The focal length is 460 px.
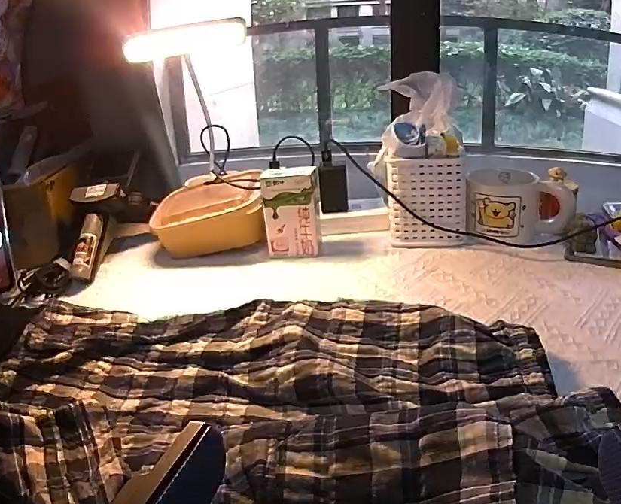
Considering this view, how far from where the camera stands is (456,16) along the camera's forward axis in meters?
1.734

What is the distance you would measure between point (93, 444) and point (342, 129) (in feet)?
6.643

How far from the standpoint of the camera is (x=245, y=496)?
0.698 ft

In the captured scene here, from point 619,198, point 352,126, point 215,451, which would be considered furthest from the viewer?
point 352,126

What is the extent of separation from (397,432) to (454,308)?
22.6cm

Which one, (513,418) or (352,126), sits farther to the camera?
(352,126)

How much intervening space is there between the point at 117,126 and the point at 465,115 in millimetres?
1689

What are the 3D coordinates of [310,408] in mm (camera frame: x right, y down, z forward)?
(-2, 109, 315)

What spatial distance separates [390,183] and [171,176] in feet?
1.101

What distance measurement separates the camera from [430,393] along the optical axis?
29.5 centimetres

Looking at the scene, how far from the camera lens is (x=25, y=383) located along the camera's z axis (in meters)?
0.352

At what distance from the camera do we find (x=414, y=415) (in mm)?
225

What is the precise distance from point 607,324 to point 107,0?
73.2 cm

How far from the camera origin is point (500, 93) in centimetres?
188.8

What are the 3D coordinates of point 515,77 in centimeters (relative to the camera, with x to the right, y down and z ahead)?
(88.4, -81.7, 185.8)

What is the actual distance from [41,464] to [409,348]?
0.286 metres

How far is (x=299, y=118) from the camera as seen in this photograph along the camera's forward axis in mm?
2173

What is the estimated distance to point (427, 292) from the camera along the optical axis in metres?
0.455

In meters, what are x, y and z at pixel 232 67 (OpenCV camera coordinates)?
(-0.406, -0.889, 2.117)

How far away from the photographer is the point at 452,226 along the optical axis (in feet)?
1.761

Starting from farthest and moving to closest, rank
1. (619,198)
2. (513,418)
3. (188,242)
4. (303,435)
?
1. (619,198)
2. (188,242)
3. (303,435)
4. (513,418)

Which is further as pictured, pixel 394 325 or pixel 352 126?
pixel 352 126

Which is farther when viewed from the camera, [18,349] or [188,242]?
[188,242]
